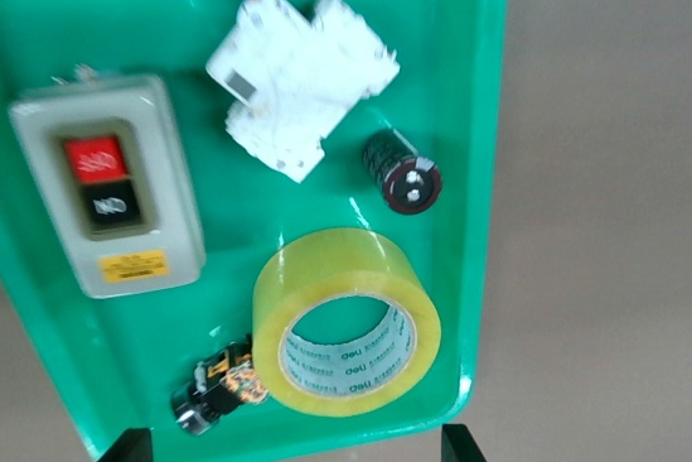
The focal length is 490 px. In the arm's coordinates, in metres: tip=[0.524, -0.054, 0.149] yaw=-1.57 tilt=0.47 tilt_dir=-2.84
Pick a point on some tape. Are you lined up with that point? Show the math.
Tape: pixel (335, 380)
Where the gripper would land: (274, 230)
Offset right in the image ≈ 0.030 m
Offset up in the image ≈ -0.096 m
Image right, in the arm's axes = (cos(yaw), sin(yaw)) = (cos(-1.57), sin(-1.57)) = (0.001, -1.000)
Image up, in the arm's axes = (-sin(yaw), cos(yaw)) = (1.000, 0.001)
Move = offset right × image right + offset up × image up = 0.030 × (0.001, -1.000) + (-0.096) × (1.000, 0.001) = (-0.096, -0.030) m
New position = tip + move = (0.524, -0.054) + (-0.096, -0.030) = (0.428, -0.084) m
Distance to move = √((-0.096)² + (-0.030)²) = 0.101 m
Lined up (within 0.02 m)? 0.101 ≥ 0.02, so no
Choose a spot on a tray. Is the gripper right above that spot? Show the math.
Tray: pixel (22, 11)
Where the gripper would land: (274, 230)
Offset right in the image ≈ -0.103 m
Offset up in the image ≈ 0.121 m
Image right, in the arm's axes = (cos(yaw), sin(yaw)) = (cos(-1.57), sin(-1.57)) = (0.001, -1.000)
Image up, in the arm's axes = (-sin(yaw), cos(yaw)) = (1.000, 0.001)
Move = offset right × image right + offset up × image up = -0.103 × (0.001, -1.000) + 0.121 × (1.000, 0.001) = (0.121, 0.103) m
New position = tip + move = (0.524, -0.054) + (0.121, 0.103) = (0.645, 0.049) m
Distance to move = √(0.121² + 0.103²) = 0.159 m
Lined up (within 0.02 m)? 0.159 ≥ 0.02, so no
